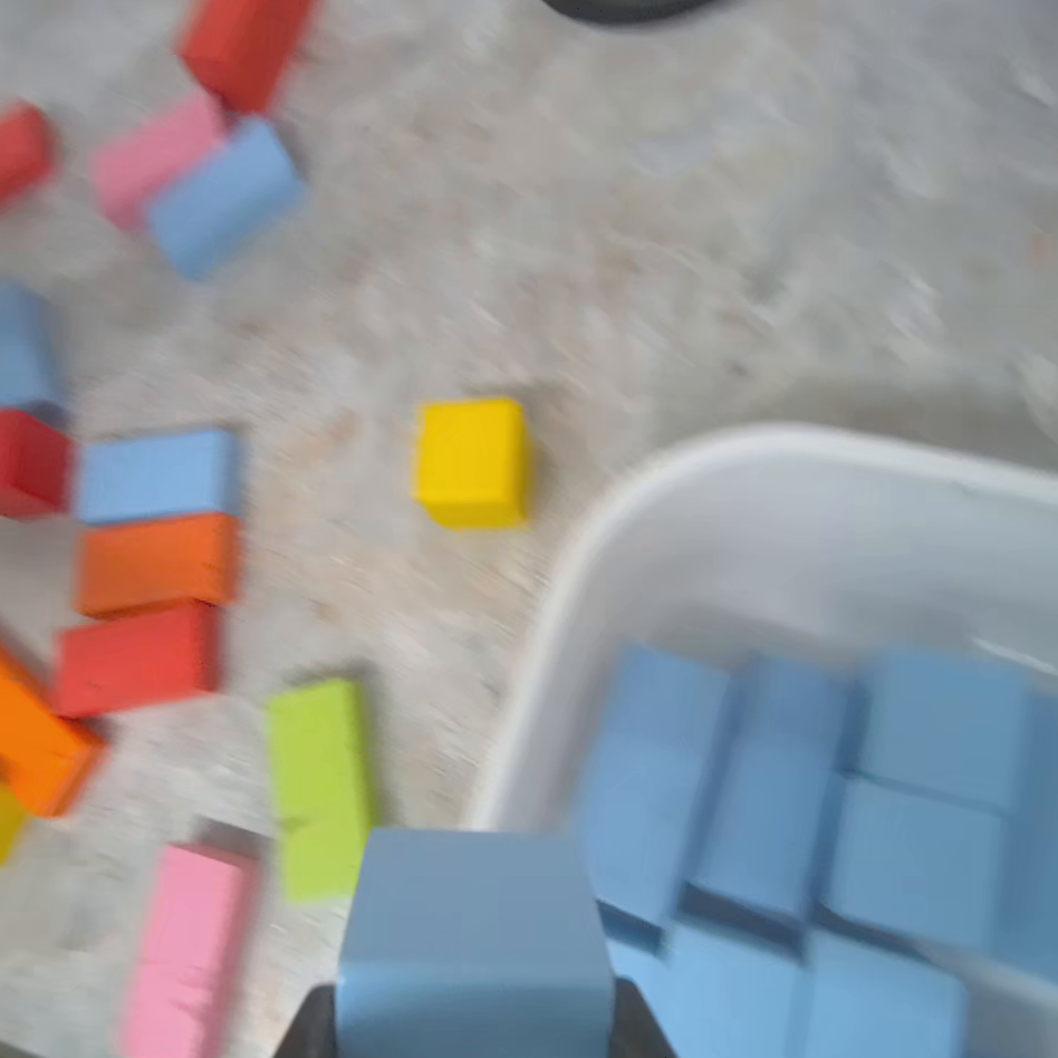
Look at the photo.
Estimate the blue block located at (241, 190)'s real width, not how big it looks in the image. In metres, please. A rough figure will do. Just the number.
0.04
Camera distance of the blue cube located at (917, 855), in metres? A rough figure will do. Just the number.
0.17
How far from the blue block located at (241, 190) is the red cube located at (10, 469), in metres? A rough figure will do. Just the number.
0.14
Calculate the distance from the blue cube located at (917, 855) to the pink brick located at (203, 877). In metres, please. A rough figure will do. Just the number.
0.20
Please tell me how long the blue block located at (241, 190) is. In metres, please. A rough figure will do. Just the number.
0.06
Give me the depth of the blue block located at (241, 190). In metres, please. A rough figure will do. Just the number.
0.30
